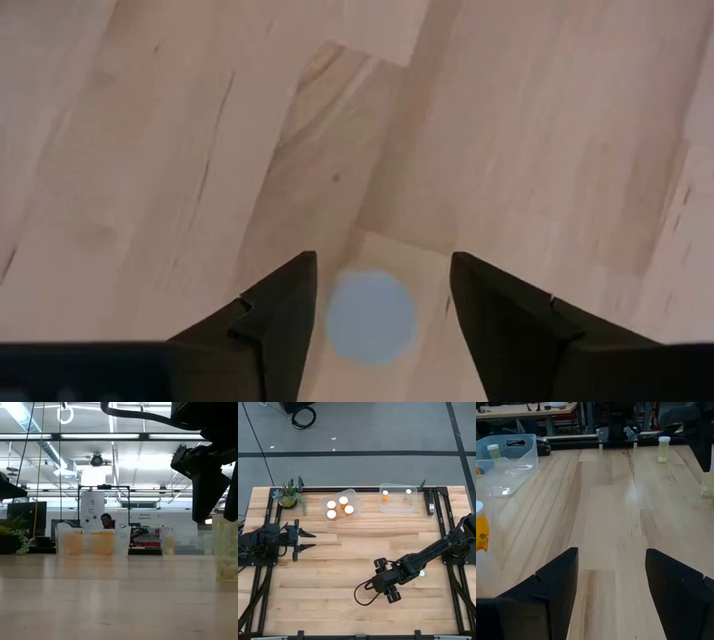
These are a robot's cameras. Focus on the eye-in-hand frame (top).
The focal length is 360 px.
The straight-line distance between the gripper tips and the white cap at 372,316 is 1.9 in.
